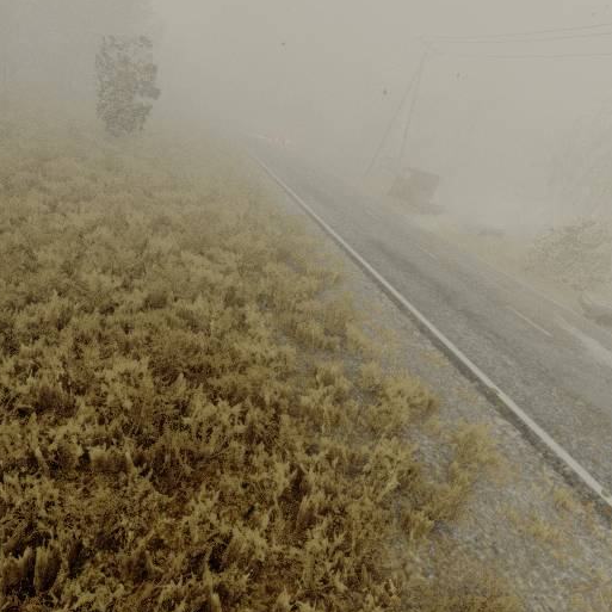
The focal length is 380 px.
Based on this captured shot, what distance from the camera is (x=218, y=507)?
3.89 metres

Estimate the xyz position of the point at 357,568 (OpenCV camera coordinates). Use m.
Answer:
(0.46, 2.43, 3.68)

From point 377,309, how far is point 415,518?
5428 mm

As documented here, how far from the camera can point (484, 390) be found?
22.9 ft

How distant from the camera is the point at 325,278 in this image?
9847mm

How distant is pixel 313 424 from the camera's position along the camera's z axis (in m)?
5.18

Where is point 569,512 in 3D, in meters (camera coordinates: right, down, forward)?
(3.26, 2.56, 5.06)

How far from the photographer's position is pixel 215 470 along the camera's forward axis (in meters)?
4.25

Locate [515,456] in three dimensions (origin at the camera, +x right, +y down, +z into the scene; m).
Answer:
(2.98, 2.13, 5.73)

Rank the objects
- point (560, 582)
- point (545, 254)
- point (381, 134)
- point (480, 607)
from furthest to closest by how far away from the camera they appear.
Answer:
1. point (381, 134)
2. point (545, 254)
3. point (560, 582)
4. point (480, 607)

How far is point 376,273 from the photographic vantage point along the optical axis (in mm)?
10978

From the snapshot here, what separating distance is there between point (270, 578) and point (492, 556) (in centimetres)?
233

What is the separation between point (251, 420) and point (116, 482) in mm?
1575

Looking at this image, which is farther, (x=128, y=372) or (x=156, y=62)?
(x=156, y=62)

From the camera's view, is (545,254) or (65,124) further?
(65,124)

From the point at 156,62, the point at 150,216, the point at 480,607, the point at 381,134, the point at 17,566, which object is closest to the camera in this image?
the point at 17,566

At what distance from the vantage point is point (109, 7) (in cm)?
3399

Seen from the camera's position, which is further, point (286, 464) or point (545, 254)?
point (545, 254)

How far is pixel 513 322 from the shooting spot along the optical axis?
1012 cm

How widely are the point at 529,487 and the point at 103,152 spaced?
55.5ft

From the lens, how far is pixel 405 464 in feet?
14.8

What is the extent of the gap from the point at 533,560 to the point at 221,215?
1000 cm
